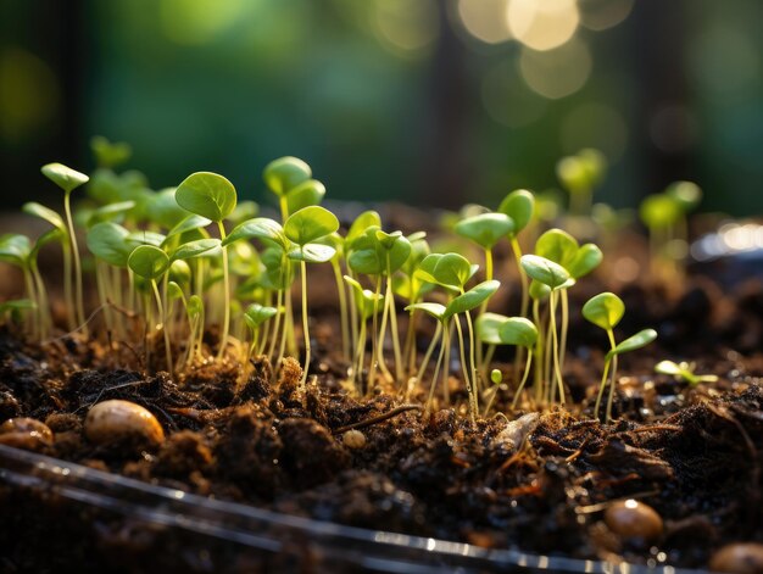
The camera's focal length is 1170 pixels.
Guess how far the sprout @ column 216, row 211 is from the lens. 296 millimeters
Looking at this photo, what's the depth of the thin stem @ column 76, row 262? 367 millimeters
how far is it pixel column 269, row 442 to the brown pebble @ column 122, row 423 35 millimeters
Tell me the distance from the viewpoint to the twig in soil @ column 378, row 418. 287 millimeters
How far into the scene is the green leaf @ column 259, row 232, counting from the camera? 275 millimeters
Determine the distance from the green leaf @ column 259, row 232 to the thin stem @ column 76, row 262. 114 millimeters
Report the depth value at the brown pebble @ column 122, row 423. 271 millimeters
Give the 3D distance separating the twig in soil @ column 378, row 418 and pixel column 104, row 446. 66 millimeters
